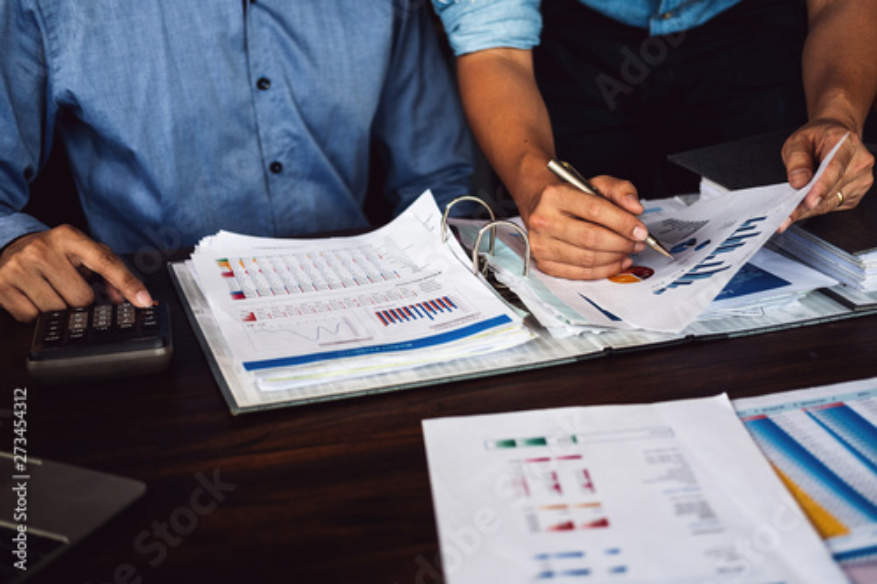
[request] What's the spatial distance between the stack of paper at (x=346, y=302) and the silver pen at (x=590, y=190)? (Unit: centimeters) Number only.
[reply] 21.5
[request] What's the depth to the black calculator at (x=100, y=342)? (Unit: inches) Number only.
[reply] 31.8
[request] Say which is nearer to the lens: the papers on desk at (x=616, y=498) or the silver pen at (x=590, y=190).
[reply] papers on desk
